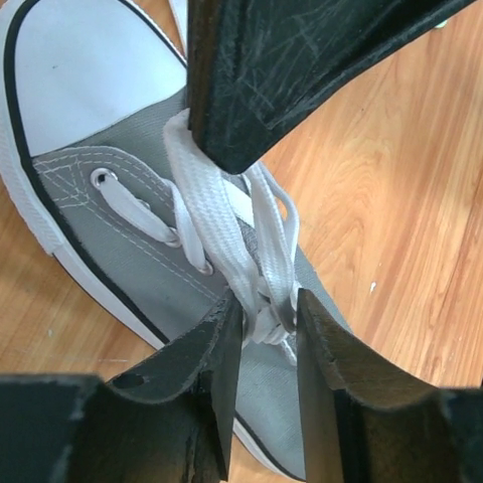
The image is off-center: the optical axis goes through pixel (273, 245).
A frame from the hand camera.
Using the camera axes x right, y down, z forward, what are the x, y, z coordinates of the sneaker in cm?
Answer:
[-5.5, -1.9, 15.6]
